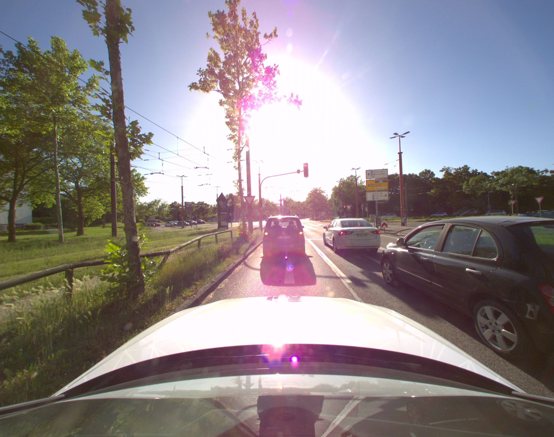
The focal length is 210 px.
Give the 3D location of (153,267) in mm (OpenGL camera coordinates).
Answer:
(-2263, -895, -3904)

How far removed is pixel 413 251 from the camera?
12.6 feet

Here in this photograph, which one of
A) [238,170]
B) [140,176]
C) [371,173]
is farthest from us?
[140,176]

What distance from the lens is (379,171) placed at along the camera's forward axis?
856 inches

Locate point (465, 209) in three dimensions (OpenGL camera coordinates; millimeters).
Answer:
(42928, 2029, -47117)

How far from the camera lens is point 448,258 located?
297 cm

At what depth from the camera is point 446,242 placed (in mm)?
3175

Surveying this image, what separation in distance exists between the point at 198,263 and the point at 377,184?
2087 cm

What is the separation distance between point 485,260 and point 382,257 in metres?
2.61

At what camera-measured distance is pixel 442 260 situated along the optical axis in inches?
122

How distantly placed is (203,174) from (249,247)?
15.3 m

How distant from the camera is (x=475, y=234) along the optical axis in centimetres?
273

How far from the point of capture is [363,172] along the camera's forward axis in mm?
21976

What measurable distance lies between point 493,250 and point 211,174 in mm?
22411

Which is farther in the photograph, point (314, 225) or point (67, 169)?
point (314, 225)

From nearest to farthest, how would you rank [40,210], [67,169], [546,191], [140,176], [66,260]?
[66,260] < [67,169] < [140,176] < [546,191] < [40,210]

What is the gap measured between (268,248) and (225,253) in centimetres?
167

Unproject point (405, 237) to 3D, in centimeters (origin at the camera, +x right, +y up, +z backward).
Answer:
(260, -37, -420)

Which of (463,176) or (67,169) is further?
(463,176)

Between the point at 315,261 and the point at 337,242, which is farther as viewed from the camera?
the point at 337,242

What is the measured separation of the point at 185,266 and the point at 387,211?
2900 inches

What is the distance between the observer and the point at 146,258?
12.6 ft

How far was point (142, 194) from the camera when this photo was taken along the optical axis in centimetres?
3026
